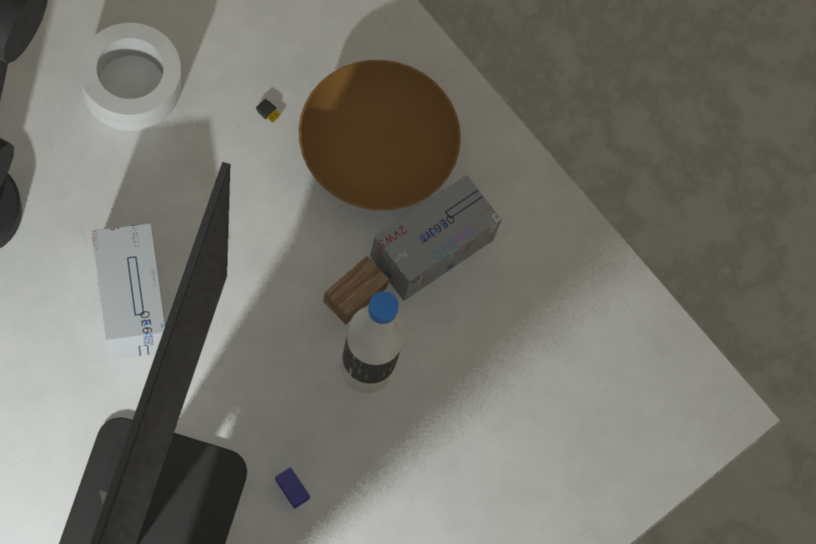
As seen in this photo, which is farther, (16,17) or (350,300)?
(350,300)

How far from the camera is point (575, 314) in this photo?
7.583 feet

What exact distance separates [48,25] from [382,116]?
1.332 feet

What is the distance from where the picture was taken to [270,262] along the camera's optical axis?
2.30 metres

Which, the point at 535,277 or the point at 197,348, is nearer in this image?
the point at 197,348

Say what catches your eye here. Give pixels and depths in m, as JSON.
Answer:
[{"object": "plug", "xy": [268, 110], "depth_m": 2.345}, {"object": "block", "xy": [292, 488], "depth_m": 2.198}]

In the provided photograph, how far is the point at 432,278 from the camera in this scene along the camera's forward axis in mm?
2290

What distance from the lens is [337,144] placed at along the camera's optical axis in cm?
234.5

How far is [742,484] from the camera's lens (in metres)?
3.15

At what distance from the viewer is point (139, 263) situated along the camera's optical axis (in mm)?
2201

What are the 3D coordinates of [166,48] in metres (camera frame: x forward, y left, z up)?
(2.316, 0.278, 0.257)

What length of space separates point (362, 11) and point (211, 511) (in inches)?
24.84

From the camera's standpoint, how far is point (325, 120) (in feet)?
7.69

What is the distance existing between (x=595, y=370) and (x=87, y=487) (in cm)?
58.3

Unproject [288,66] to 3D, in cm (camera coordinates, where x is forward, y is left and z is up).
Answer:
(237.5, 14.1, 24.2)

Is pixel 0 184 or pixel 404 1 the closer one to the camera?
pixel 0 184

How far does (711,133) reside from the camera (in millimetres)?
3339

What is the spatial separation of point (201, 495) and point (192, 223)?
0.32 m
